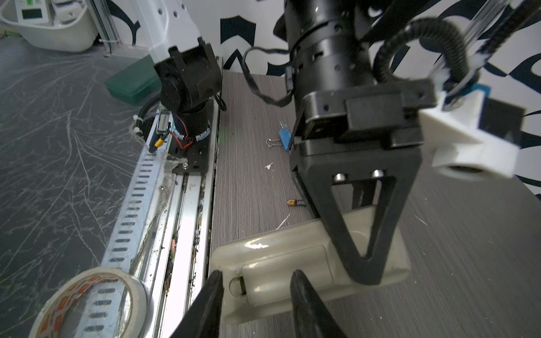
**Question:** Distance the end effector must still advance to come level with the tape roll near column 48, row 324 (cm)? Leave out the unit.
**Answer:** 4.4

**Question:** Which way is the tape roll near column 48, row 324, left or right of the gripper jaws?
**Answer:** left

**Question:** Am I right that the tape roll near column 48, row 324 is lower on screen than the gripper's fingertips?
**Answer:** yes

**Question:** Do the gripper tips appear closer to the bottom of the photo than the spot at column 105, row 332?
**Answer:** no

